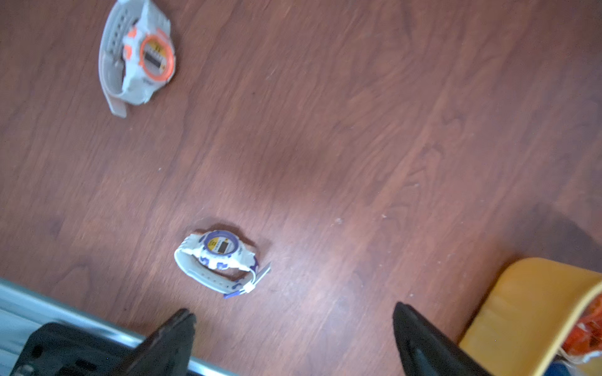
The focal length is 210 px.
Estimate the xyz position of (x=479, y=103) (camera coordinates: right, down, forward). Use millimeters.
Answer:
(173, -79, 200)

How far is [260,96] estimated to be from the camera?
171 mm

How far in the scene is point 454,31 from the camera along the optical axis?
0.187m

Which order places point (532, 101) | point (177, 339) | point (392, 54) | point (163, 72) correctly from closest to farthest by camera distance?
point (177, 339)
point (163, 72)
point (392, 54)
point (532, 101)

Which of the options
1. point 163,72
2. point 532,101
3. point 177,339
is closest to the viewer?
point 177,339

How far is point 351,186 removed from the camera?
7.55 inches

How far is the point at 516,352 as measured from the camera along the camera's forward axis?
18.1 cm

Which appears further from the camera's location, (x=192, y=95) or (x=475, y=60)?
(x=475, y=60)

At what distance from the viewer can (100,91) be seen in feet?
0.514

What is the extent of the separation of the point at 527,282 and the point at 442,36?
22.9cm

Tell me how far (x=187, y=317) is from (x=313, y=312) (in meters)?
0.148

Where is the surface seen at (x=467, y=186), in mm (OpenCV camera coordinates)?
(170, -5, 209)

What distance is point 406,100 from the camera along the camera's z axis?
18.9cm

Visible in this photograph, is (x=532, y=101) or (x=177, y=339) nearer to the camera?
(x=177, y=339)

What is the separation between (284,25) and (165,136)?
0.125 metres

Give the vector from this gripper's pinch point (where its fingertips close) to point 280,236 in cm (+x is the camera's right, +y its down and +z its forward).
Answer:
(-1.5, -1.3, 9.3)

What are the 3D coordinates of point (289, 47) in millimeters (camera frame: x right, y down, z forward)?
(-6, -109, 169)

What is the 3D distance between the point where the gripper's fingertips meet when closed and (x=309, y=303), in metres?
0.117

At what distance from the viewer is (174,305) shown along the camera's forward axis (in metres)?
0.183

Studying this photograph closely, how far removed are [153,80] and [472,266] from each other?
1.075ft

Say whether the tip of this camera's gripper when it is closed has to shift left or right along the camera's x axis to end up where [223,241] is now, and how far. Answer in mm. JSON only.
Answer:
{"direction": "left", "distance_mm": 60}

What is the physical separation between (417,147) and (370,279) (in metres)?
0.127

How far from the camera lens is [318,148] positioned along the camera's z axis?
183mm

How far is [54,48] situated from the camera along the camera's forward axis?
0.149 m

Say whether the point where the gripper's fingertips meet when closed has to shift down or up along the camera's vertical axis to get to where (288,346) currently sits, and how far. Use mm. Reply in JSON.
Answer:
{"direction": "down", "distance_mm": 90}

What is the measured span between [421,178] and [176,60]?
0.229 m
